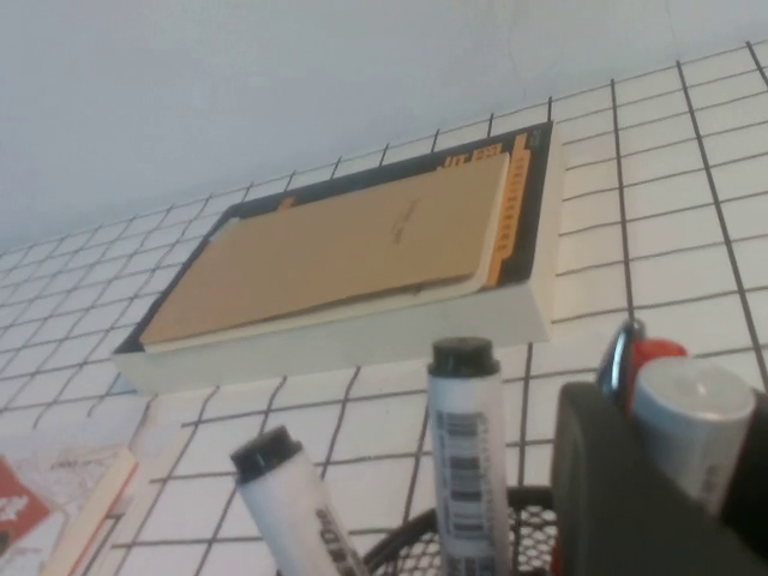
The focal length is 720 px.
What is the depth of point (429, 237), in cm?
39.7
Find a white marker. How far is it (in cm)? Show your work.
Position in the image: (281, 489)
Edge pixels: (261, 532), (328, 497)
Apparent size = √((328 − 261)² + (532 − 497)²) = 76 px
True size ≈ 1.5 cm
Distance from the camera = focal length × true size / apparent size = 720 × 1.5 / 76 = 14.2 cm
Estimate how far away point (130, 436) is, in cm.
42.9
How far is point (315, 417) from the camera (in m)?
0.379
